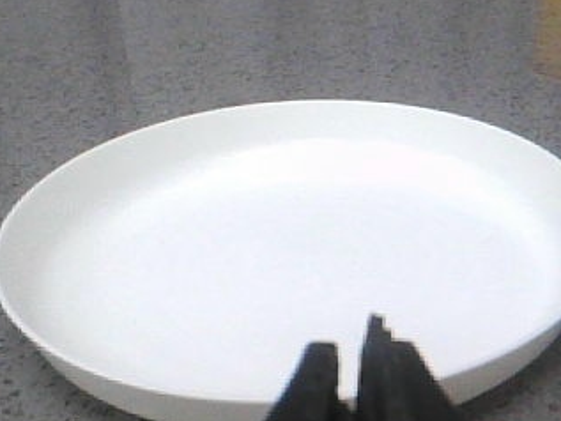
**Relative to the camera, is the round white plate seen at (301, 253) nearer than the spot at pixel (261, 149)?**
Yes

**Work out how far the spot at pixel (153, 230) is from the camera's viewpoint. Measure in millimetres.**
Approx. 308 millimetres

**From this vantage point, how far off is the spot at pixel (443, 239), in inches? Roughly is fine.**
Approx. 11 inches

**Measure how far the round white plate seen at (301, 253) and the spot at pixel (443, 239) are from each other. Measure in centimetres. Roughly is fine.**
Approx. 5 centimetres

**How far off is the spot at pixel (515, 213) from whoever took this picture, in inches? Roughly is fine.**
Approx. 12 inches

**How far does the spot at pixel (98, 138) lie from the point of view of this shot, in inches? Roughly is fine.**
Approx. 15 inches

